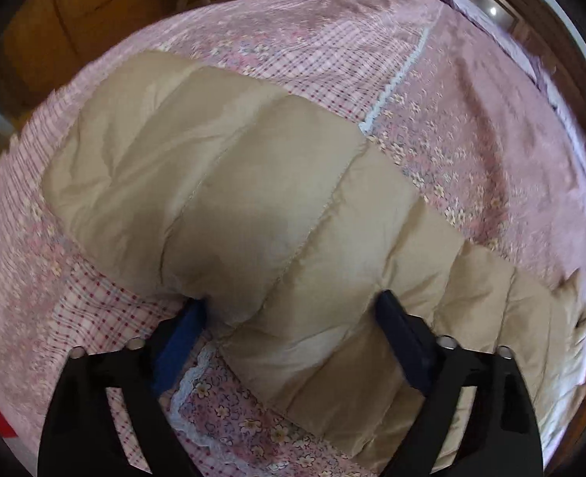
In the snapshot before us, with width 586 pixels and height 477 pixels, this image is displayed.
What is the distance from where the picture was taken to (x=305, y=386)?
0.083 metres

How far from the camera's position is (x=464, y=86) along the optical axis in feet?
0.571

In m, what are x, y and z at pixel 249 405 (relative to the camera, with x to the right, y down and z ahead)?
(-0.018, 0.070, 0.079)

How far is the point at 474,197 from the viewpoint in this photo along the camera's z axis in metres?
0.126

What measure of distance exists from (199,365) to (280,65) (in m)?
0.170

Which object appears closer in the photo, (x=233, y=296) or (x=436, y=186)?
(x=233, y=296)

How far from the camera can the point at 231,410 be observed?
0.254ft

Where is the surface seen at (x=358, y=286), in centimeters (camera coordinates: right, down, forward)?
(2.6, 1.9, 9.1)

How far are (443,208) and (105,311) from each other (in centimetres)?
18.3

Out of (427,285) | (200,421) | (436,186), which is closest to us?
(200,421)

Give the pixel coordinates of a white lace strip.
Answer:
[395,80]

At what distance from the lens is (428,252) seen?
10.4 cm

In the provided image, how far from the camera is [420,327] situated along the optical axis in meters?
0.073

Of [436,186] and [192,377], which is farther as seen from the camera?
[436,186]

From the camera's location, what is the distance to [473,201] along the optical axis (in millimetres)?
125

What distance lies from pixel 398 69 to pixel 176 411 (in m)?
0.274

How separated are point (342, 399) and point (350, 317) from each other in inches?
1.46

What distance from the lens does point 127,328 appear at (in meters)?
0.077
